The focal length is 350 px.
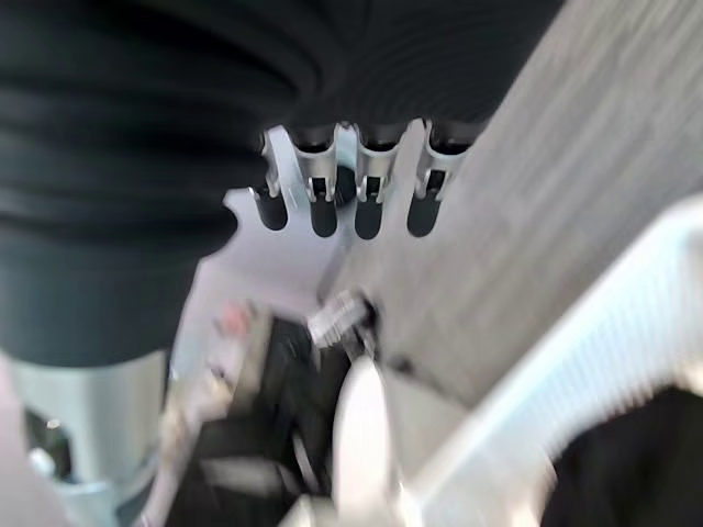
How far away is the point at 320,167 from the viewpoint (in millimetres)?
146

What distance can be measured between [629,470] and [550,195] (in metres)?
0.83

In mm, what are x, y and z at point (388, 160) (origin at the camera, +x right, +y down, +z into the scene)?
(22, -51, 147)

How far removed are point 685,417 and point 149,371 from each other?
0.36 meters

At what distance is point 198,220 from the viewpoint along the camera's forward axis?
6.8 cm

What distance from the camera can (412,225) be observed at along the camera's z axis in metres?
0.17

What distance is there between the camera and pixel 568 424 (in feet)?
0.97

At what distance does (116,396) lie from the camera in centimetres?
7.7

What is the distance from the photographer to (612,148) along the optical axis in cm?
80.2

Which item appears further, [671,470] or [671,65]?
[671,65]

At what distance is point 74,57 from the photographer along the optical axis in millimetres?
44

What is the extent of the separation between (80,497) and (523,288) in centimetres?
102.1

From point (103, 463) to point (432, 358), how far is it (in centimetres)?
122.9

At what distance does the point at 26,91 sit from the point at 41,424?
0.233ft

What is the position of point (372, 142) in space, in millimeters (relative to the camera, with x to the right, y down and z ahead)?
(14, -54, 135)

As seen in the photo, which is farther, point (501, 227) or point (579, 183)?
point (501, 227)

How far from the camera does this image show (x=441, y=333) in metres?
1.22

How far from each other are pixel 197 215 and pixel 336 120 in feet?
0.13

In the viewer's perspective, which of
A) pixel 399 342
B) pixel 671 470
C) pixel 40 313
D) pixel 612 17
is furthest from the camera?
pixel 399 342

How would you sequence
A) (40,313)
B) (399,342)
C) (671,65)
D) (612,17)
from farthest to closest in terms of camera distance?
(399,342) > (612,17) > (671,65) > (40,313)

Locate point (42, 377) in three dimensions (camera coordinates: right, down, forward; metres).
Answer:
(-0.061, 0.020, 0.071)

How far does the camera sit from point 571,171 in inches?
35.20

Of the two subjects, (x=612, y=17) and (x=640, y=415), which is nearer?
(x=640, y=415)
